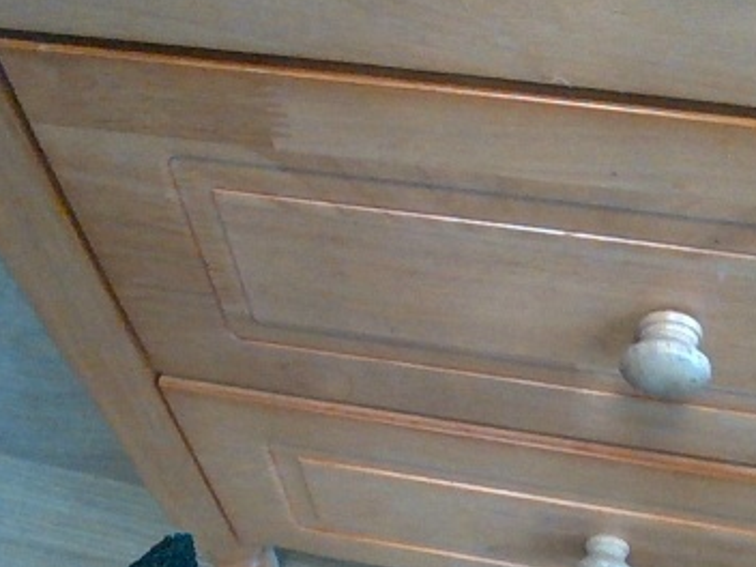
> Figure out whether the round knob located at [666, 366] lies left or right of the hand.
It's right for the round knob located at [666, 366].
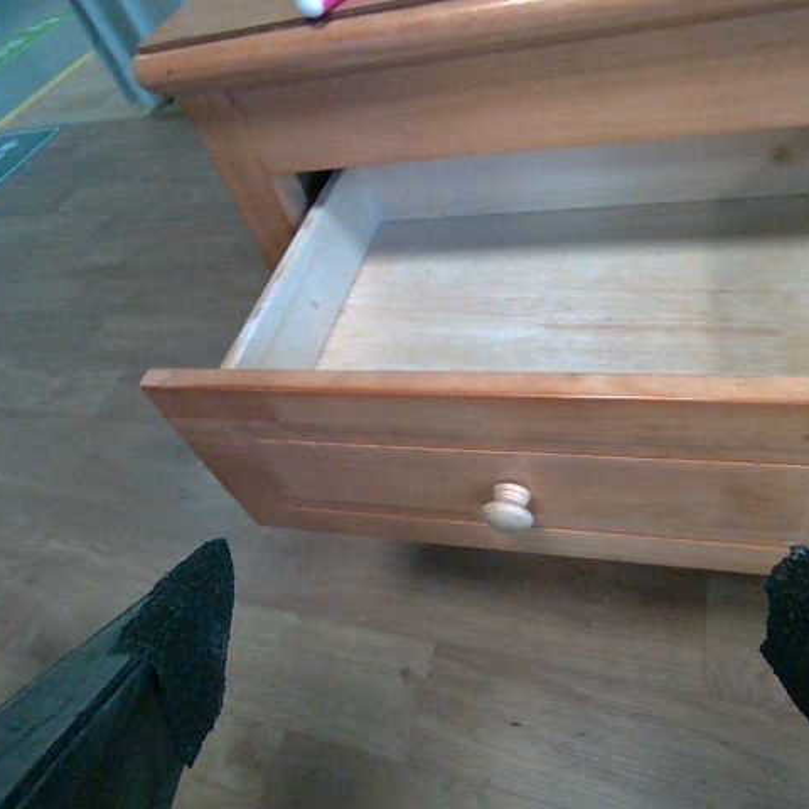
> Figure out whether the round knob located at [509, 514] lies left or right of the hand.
It's right for the round knob located at [509, 514].
